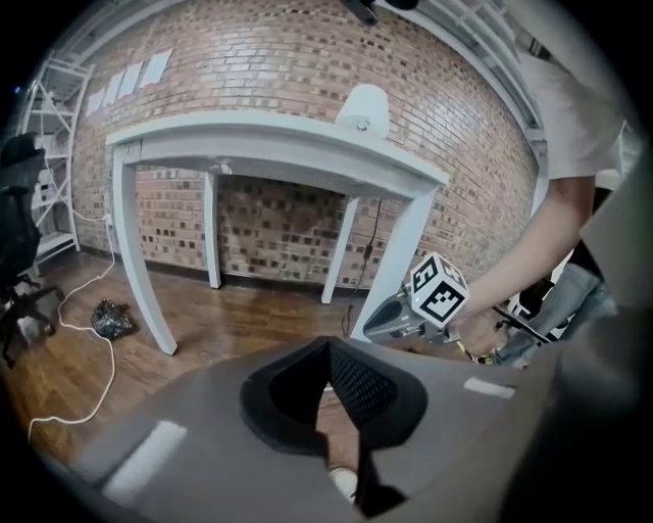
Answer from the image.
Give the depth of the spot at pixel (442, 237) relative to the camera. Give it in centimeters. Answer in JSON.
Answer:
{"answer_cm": 105.8}
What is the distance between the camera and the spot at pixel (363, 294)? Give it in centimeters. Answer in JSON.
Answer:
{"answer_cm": 113.8}
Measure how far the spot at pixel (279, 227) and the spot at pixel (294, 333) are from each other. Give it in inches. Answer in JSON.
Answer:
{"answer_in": 22.8}
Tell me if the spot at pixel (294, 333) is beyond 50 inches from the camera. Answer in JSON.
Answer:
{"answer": false}
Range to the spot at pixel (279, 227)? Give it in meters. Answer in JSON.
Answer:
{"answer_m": 0.842}
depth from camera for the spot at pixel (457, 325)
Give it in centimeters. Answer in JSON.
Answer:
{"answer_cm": 20.8}
